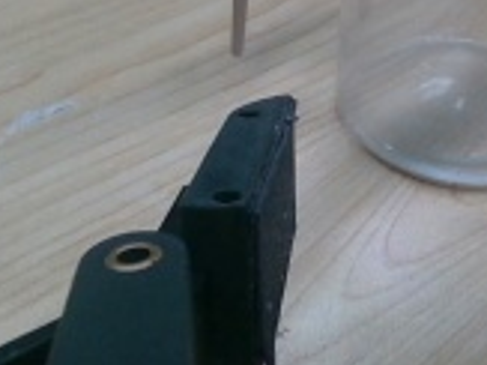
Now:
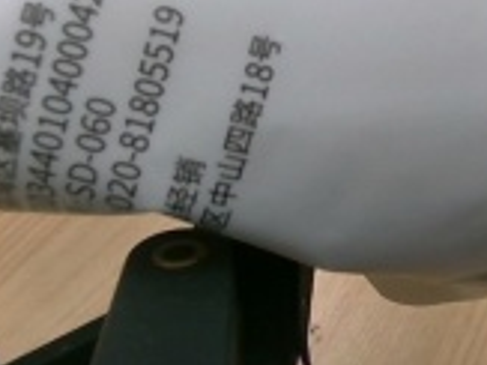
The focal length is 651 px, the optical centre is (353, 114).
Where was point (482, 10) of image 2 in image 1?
out of view
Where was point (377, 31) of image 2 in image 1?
out of view
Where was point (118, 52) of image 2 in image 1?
out of view
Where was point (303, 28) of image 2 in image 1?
out of view
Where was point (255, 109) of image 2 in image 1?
out of view
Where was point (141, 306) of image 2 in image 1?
on the gripper
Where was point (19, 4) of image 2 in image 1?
out of view
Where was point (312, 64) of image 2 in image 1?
out of view
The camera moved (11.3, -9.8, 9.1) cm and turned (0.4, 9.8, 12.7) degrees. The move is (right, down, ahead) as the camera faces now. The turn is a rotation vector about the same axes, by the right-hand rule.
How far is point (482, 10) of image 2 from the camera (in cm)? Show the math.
In image 1: out of view, so can't triangulate
Depth by eye: about 5.3 cm
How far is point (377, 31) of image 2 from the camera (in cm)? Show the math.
In image 1: out of view, so can't triangulate
Depth by eye: about 5.2 cm
